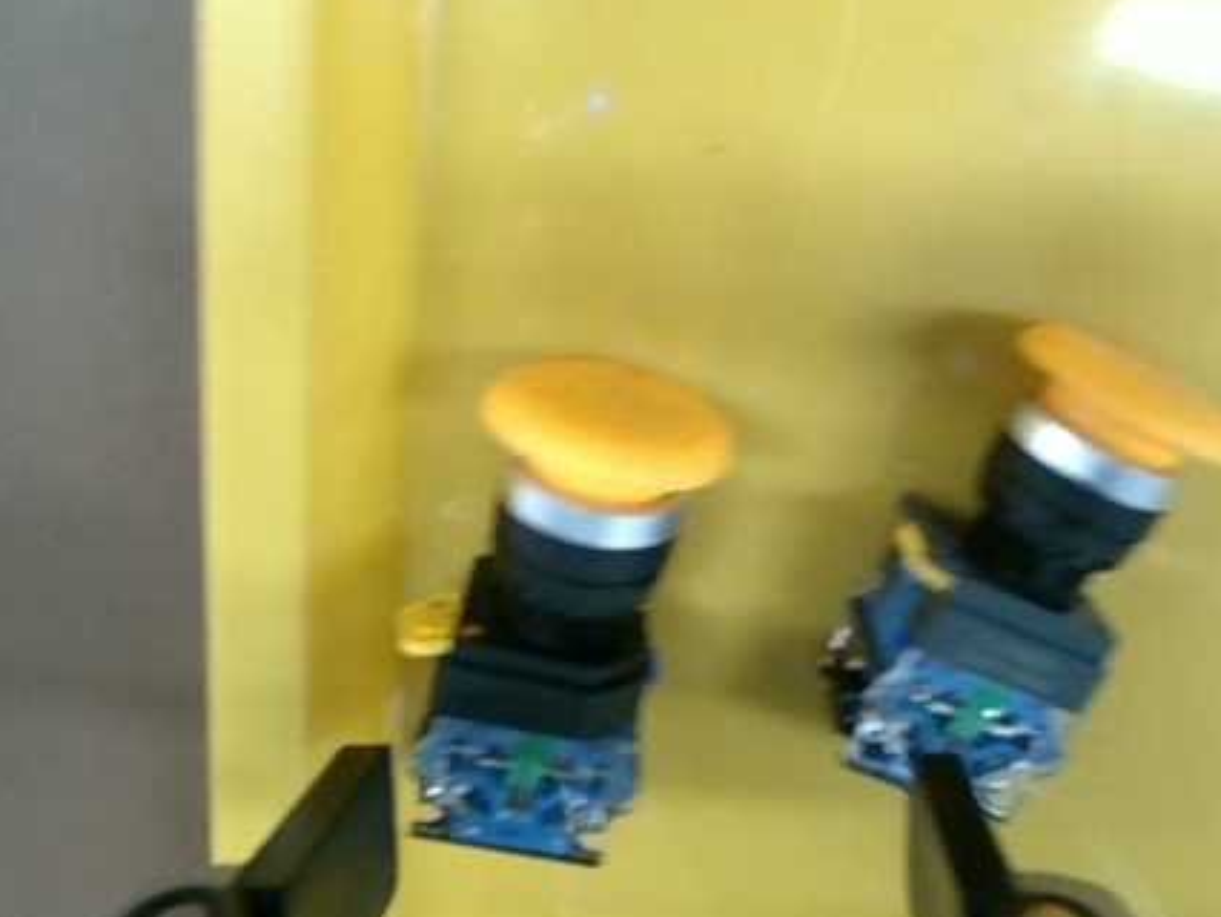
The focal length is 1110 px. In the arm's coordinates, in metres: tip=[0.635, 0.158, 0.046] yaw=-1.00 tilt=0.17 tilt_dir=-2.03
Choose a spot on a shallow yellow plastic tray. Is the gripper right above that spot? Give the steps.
Shallow yellow plastic tray: pixel (766, 50)
Where the gripper would land: (654, 717)
Error right in the image ≈ 0.021 m
Error up in the image ≈ 0.107 m
Image right, in the arm's axes = (cos(yaw), sin(yaw)) = (cos(-1.00), sin(-1.00)) = (0.540, -0.841)
Image up, in the arm's axes = (-sin(yaw), cos(yaw)) = (0.841, 0.540)
Move = error right * image right + error up * image up = 0.021 * (0.540, -0.841) + 0.107 * (0.841, 0.540) = (0.101, 0.040) m
New position = tip + move = (0.635, 0.158) + (0.101, 0.040) = (0.736, 0.198) m
Length of the move = sqrt(0.101^2 + 0.040^2) = 0.109 m
Lined up (within 0.02 m)? 0.109 >= 0.02, so no
